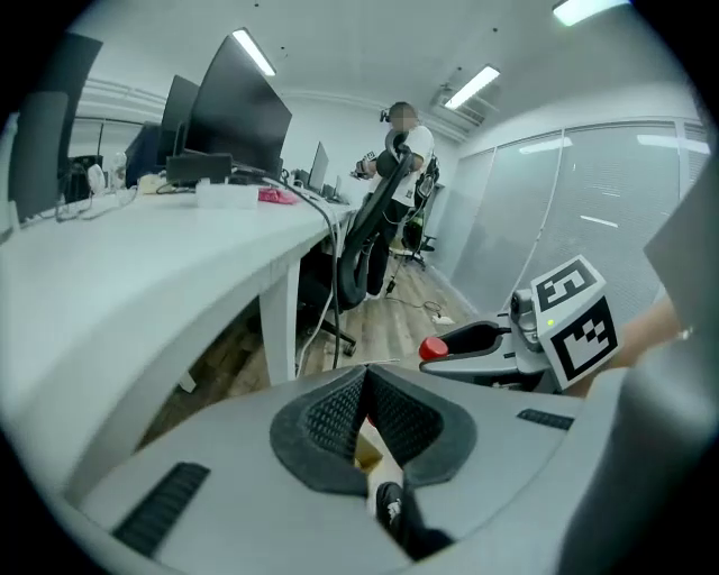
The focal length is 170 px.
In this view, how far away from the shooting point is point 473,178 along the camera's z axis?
2303 mm

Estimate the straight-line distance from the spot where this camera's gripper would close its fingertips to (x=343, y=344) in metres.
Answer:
0.986

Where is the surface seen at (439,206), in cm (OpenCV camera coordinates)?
(166.1, -173.6, 332.9)

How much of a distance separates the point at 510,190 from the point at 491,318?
250.6 cm

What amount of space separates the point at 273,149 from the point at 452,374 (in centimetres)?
104.3

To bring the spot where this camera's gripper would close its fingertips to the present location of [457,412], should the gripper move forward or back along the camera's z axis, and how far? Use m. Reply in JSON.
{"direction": "back", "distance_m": 0.061}

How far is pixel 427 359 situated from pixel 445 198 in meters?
3.919

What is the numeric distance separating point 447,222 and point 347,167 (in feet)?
7.192

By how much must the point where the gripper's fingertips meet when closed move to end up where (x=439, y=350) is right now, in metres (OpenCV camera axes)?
(0.079, 0.022, 0.068)

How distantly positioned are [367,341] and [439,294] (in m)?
1.517

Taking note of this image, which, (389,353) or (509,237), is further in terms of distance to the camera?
(509,237)

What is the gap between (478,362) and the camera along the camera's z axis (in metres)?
0.133

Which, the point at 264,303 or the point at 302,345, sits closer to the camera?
the point at 264,303

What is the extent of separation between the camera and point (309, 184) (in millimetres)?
1227

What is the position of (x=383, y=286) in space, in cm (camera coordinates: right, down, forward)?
(23.8, 1.7, 199.3)

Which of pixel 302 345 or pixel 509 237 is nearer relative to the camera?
pixel 302 345

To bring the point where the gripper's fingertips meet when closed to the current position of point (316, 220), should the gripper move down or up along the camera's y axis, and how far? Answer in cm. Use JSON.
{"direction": "up", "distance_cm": 14.8}

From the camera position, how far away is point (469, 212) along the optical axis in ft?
7.834

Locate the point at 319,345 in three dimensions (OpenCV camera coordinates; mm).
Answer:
(-264, 361, 974)

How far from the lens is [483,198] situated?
2066 mm

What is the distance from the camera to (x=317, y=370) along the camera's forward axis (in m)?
0.819

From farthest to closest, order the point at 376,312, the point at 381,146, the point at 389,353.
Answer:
the point at 381,146 > the point at 376,312 > the point at 389,353

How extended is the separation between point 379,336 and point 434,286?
1.592m

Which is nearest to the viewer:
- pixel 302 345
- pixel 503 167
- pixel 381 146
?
pixel 302 345

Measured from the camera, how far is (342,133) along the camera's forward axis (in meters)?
2.569

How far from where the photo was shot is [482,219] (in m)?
2.069

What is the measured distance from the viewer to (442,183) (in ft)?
10.117
